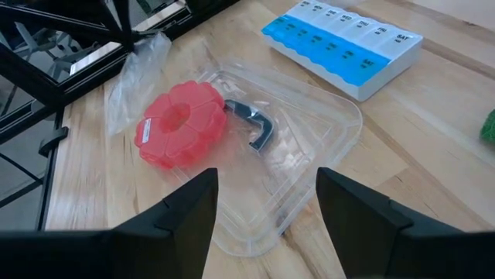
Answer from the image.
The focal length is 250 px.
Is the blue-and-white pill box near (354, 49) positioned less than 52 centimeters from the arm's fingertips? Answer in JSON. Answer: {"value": true}
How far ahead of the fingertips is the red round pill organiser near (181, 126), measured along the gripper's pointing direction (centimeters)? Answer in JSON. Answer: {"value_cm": 19.6}
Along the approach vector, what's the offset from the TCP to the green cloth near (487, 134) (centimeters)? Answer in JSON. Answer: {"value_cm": 9.4}
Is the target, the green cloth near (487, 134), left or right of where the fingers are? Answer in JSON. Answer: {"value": "right"}
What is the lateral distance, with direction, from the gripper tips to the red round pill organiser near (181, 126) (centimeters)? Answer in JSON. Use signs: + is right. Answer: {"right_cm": -9.1}
